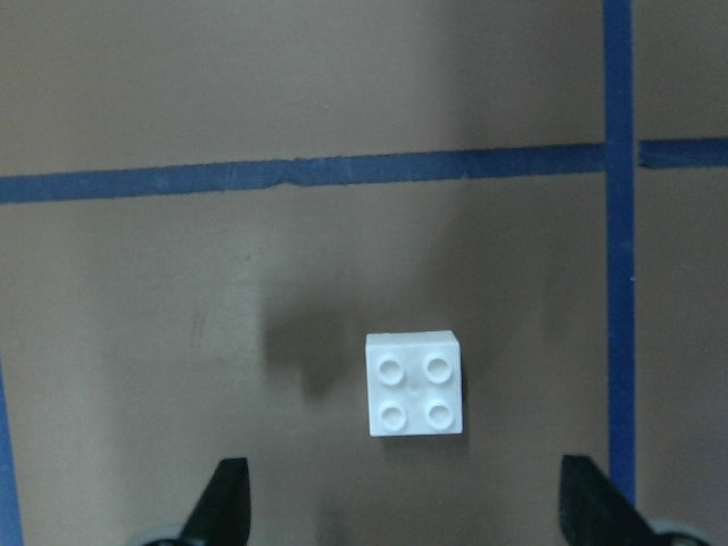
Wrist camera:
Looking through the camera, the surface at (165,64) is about 7.5 inches away.
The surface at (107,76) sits 7.5 inches from the camera.
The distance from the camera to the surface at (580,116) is 7.4 inches.
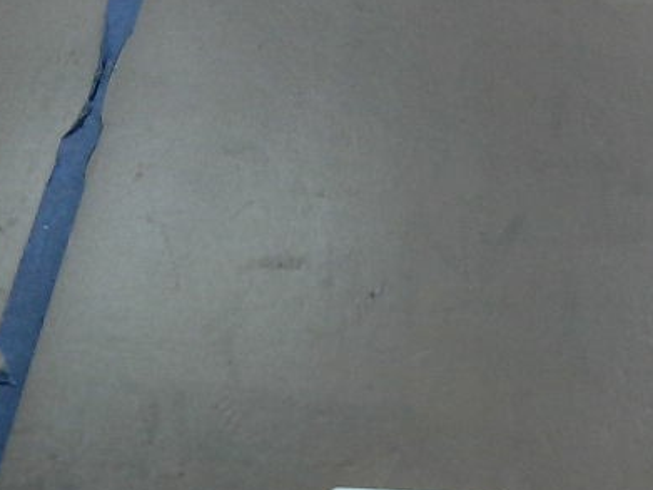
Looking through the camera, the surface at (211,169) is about 8.1 inches away.
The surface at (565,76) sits 8.8 inches from the camera.
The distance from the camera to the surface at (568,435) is 6.7 inches.
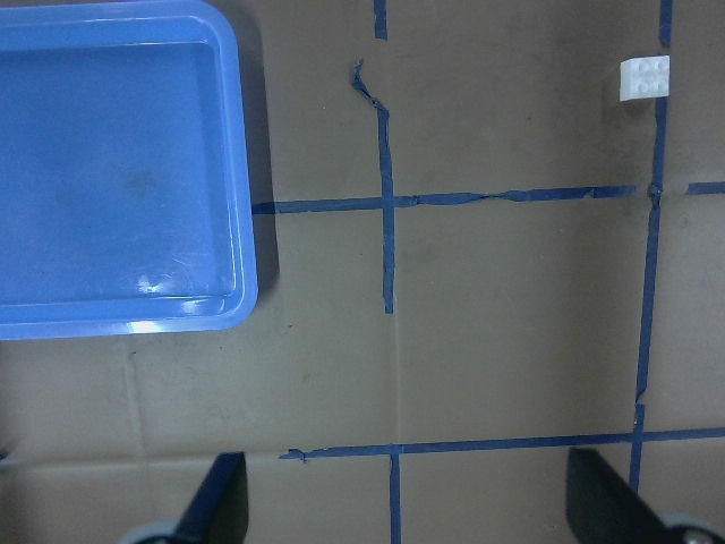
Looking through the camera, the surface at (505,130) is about 17.8 inches away.
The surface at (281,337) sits 19.3 inches from the camera.
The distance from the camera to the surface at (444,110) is 17.7 inches.
